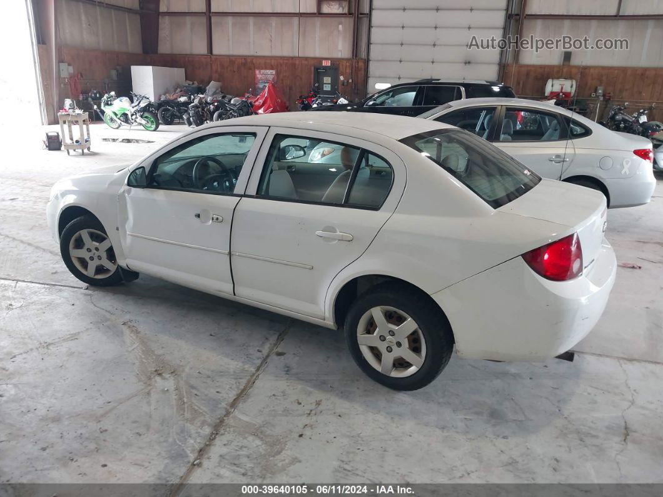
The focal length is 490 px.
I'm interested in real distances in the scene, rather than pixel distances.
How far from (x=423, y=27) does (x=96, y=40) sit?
39.4ft

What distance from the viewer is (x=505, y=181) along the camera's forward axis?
293cm

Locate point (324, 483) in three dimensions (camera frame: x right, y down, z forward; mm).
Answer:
(-32, 1046, 2199)

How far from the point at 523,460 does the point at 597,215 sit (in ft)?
4.45

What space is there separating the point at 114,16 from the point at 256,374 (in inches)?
810

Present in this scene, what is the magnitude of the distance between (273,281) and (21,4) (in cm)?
1741

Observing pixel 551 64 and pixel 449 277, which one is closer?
pixel 449 277

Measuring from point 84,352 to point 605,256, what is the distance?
10.6 ft

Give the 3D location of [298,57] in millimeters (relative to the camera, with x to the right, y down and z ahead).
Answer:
(-1327, -7567, 19610)

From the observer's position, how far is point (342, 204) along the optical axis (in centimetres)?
278

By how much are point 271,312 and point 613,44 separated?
17.6 metres

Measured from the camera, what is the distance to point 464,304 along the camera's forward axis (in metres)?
2.47

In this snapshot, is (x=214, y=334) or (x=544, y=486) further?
(x=214, y=334)

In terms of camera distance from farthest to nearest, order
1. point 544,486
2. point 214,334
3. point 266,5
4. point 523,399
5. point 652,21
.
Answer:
point 266,5
point 652,21
point 214,334
point 523,399
point 544,486

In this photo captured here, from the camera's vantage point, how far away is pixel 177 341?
336 cm

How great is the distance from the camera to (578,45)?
1678 centimetres

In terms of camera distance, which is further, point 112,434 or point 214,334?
point 214,334

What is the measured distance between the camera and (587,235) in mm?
2543

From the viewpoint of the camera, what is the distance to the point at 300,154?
3.45 m

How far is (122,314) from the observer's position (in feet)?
12.1

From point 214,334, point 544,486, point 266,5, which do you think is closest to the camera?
point 544,486

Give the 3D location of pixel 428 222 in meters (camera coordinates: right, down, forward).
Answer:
(0.50, -0.13, 2.53)

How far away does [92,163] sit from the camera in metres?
9.84
